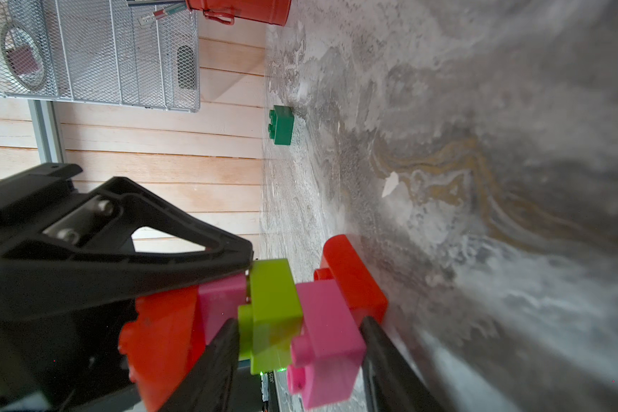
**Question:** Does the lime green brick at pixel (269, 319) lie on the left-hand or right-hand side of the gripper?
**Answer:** It's left for the lime green brick at pixel (269, 319).

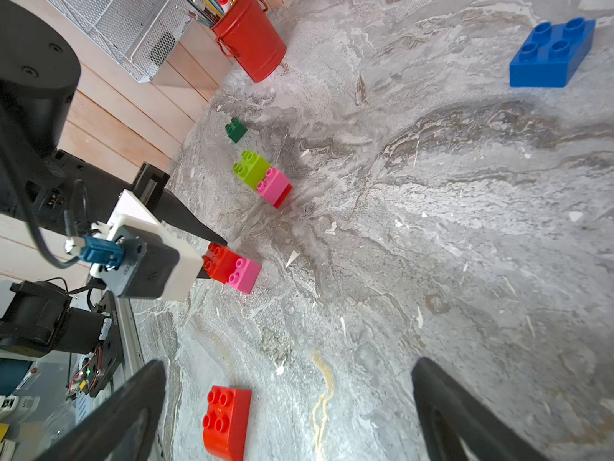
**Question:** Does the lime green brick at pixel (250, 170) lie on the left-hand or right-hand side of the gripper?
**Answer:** It's left for the lime green brick at pixel (250, 170).

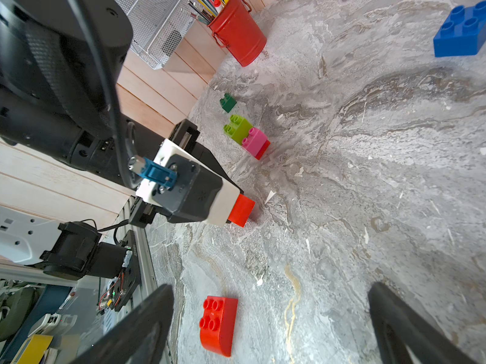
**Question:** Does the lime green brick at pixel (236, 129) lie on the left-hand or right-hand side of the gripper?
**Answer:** It's left for the lime green brick at pixel (236, 129).

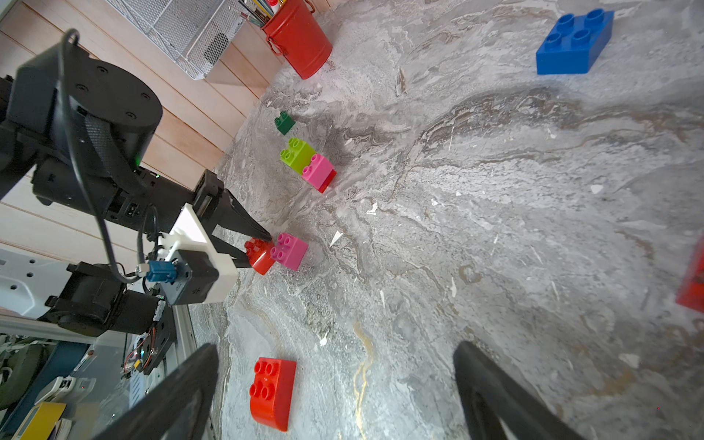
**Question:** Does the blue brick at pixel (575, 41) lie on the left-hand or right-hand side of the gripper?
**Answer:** It's right for the blue brick at pixel (575, 41).

